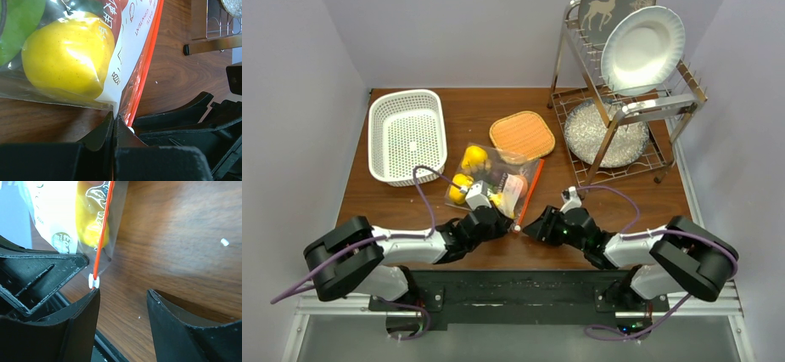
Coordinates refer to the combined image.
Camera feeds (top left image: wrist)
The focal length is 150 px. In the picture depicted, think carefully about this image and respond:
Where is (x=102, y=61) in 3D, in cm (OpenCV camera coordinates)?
(-1.5, -2.2, 10.7)

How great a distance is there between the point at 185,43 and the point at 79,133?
27.2 cm

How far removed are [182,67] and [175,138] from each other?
0.620 ft

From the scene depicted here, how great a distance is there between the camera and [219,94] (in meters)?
0.457

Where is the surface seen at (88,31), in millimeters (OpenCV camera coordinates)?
(-24, -42, 101)

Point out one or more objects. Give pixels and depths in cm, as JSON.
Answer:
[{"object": "yellow fruit", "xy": [68, 56], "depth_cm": 9.6}]

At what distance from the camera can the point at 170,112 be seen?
0.213m

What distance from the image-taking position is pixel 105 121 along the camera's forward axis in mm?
113

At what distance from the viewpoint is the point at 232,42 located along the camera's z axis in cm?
24.6

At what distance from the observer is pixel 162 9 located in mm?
255

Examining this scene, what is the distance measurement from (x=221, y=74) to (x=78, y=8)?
19.50 inches

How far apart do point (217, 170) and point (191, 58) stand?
0.242 metres

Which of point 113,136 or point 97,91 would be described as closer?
point 113,136

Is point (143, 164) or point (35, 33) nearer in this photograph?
point (143, 164)

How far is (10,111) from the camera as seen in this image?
0.125 meters

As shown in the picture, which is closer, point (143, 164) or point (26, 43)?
point (143, 164)

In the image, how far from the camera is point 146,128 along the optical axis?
21.8 cm

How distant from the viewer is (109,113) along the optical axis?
136 mm
